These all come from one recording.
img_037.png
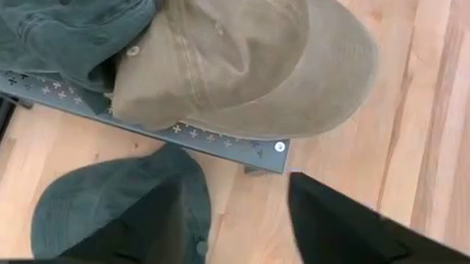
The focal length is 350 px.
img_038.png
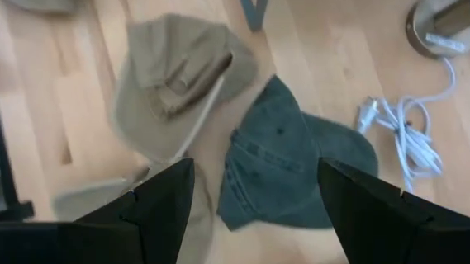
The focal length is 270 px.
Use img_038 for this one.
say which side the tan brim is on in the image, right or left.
left

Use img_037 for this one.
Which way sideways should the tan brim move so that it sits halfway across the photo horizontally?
left

